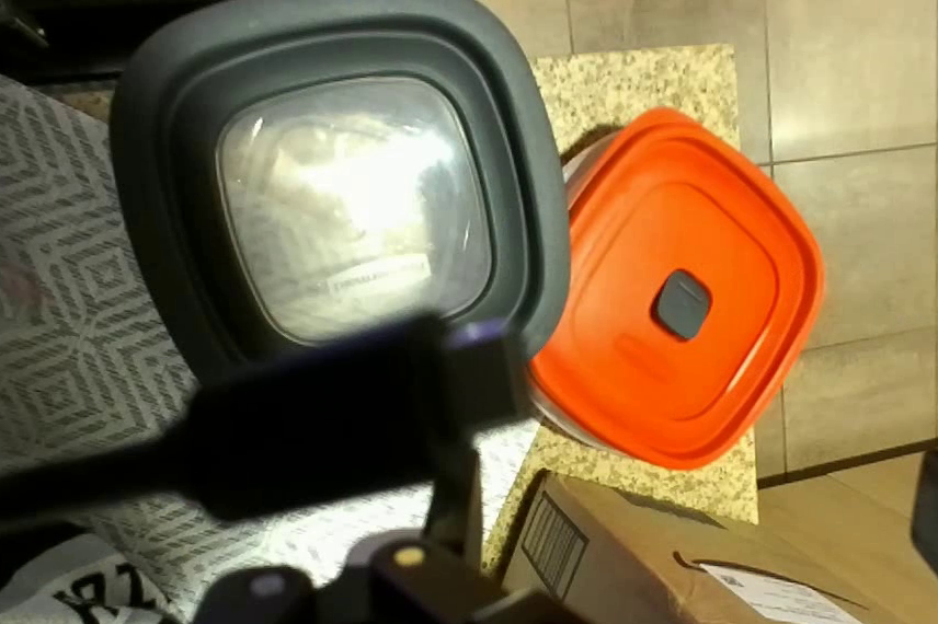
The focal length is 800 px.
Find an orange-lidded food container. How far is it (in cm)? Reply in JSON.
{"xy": [654, 231], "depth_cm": 40.9}
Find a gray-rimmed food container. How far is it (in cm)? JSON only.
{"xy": [343, 209], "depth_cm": 34.8}
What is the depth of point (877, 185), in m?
1.49
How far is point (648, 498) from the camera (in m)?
0.50
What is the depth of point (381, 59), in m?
0.33
